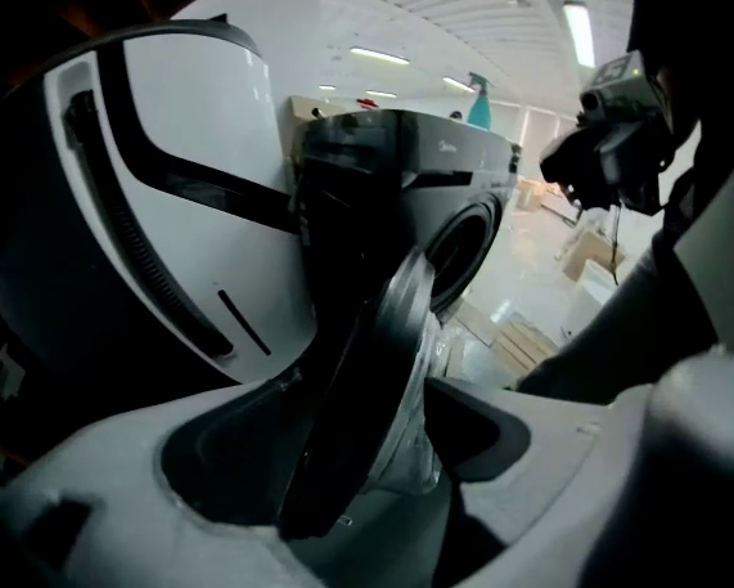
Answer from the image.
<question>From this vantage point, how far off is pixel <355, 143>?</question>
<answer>Estimated at 11.8 inches.</answer>
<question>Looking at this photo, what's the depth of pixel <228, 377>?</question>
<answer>Around 15.2 inches.</answer>
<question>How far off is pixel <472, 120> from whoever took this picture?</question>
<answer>Approximately 16.9 inches.</answer>
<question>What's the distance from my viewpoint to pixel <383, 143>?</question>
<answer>Pixel <383, 143> sits about 10.2 inches away.</answer>
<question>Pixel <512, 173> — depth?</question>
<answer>Its depth is about 17.8 inches.</answer>
